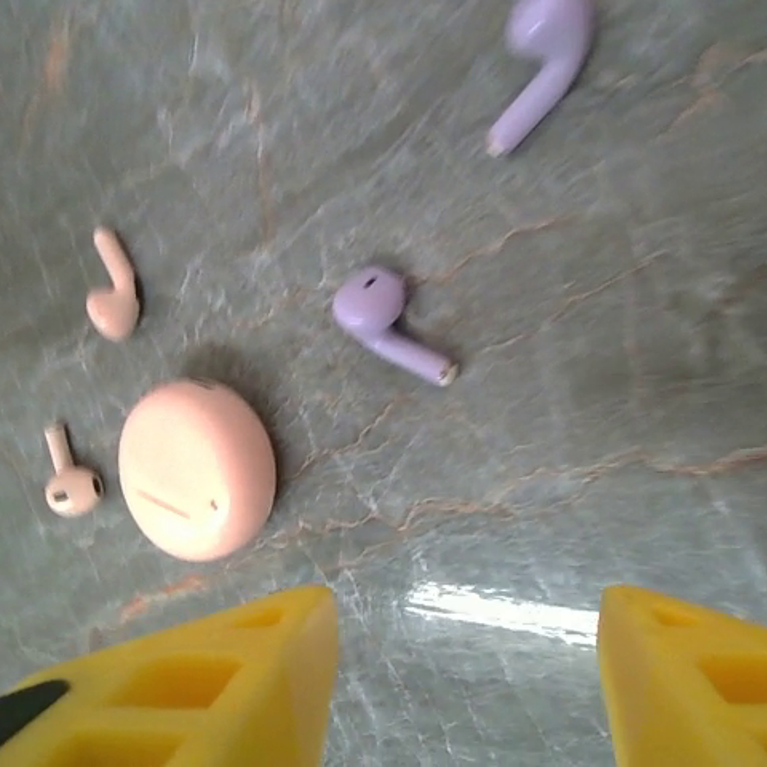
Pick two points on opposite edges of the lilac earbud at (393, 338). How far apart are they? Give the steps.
True size: about 2.7 cm
Edges: (353, 275), (417, 375)
Apparent size = sqrt((417 - 353)^2 + (375 - 275)^2) = 119 px
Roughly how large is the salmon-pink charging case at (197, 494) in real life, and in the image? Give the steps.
True size: about 4.7 cm
Edges: (197, 381), (197, 560)
Apparent size = 560 - 381 = 179 px
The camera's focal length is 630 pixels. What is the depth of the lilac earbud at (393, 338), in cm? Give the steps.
Distance = focal length * true size / apparent size = 630 * 2.7 / 119 = 14.3 cm
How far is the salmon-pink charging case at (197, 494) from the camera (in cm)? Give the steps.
Distance = focal length * true size / apparent size = 630 * 4.7 / 179 = 16.5 cm
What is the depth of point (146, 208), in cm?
18.2
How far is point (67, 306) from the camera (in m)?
0.207
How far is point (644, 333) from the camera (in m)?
0.122
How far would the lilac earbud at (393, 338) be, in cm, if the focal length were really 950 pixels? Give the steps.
Distance = focal length * true size / apparent size = 950 * 2.7 / 119 = 21.6 cm
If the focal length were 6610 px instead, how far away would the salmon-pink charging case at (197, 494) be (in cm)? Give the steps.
Distance = focal length * true size / apparent size = 6610 * 4.7 / 179 = 173.6 cm
